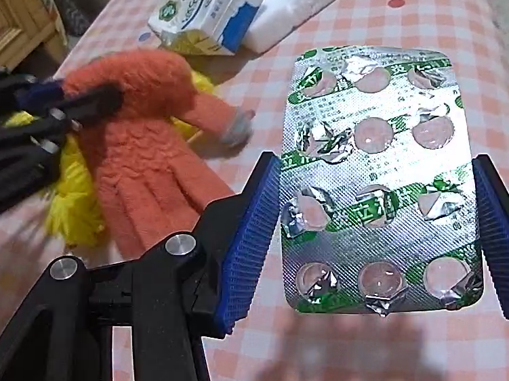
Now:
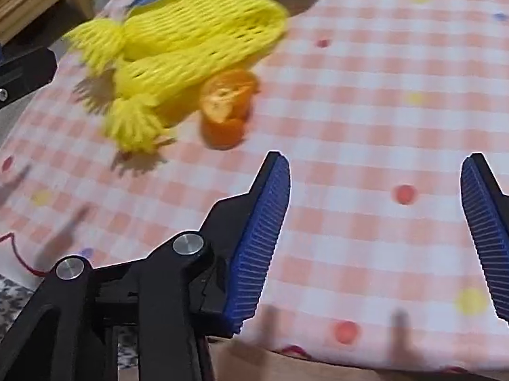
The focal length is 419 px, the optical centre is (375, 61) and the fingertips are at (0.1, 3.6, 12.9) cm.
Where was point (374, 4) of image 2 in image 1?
[303, 62]
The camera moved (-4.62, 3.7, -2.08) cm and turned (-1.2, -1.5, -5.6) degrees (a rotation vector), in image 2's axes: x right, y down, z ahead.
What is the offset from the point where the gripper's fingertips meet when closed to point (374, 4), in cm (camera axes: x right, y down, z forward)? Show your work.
Match in image 1: (303, 62)
Lens distortion: small
Without the rotation = (303, 62) rotated by (1.2, 1.5, 5.6) degrees = (315, 47)
Shift in x = 315 - 374 = -59 px
Pixels from centre = 315 - 375 = -60 px
Depth = (focal length * move right - pixels from centre * move ahead) / shift = (419 * (-4.62) - (-60) * (-2.08)) / (-59) = (-1935.78 - 124.8) / (-59) = -2060.58 / (-59) = 34.9 cm
Right of the camera = (x - centre x) * depth / focal length = (374 - 375) * 34.9 / 419 = -0.1 cm
Down from the camera = (y - centre y) * depth / focal length = (4 - 61) * 34.9 / 419 = -4.7 cm
From the fingertips = (right, down, depth) - fingertips = (-0.1, -4.7, 34.9) - (0.1, 3.6, 12.9) = (-0.2, -8.3, 22.0) cm
If I closed now, would that point be between the fingertips? no
